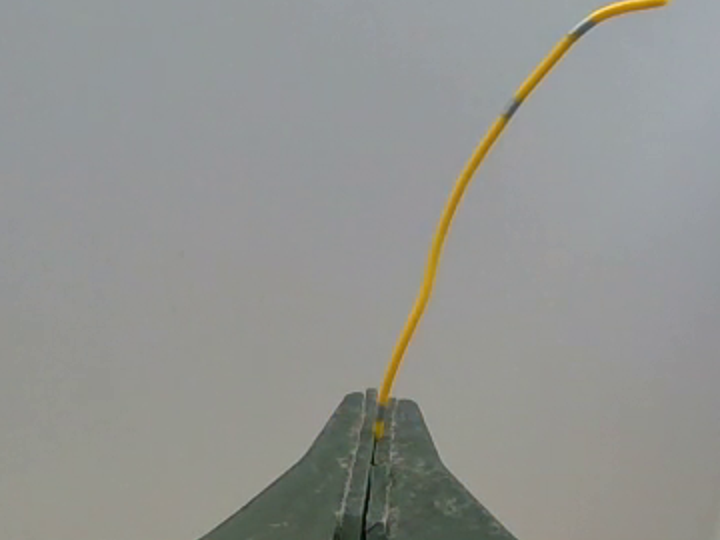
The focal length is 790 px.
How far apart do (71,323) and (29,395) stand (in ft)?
0.21

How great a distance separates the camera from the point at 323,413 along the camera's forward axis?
27.63 inches

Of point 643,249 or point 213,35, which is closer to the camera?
point 213,35

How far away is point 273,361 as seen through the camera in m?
0.67

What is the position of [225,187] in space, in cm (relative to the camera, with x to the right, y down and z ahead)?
(-10.4, -6.4, 62.5)

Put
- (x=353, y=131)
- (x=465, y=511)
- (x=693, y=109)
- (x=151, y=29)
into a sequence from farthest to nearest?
(x=693, y=109) > (x=353, y=131) > (x=151, y=29) > (x=465, y=511)

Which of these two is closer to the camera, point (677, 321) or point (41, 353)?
point (41, 353)

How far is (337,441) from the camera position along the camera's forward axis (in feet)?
0.38

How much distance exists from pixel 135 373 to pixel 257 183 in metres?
0.18

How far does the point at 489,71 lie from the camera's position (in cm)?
69.0

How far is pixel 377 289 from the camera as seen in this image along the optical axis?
69.5cm

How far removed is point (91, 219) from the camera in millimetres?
593

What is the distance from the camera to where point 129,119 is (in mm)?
589

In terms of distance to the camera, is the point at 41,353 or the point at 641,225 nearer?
the point at 41,353

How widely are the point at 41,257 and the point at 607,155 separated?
0.51 meters

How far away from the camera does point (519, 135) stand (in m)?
0.72

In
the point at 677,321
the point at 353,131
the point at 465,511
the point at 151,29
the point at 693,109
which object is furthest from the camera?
the point at 677,321

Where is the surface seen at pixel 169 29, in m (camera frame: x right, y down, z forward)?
(-0.137, -0.173, 0.586)

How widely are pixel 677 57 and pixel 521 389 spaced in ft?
1.19

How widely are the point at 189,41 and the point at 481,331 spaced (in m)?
0.36

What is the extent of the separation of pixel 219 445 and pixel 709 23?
2.036 ft

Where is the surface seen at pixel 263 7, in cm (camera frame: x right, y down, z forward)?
(-7.2, -19.6, 60.8)

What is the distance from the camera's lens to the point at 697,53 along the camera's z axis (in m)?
0.77
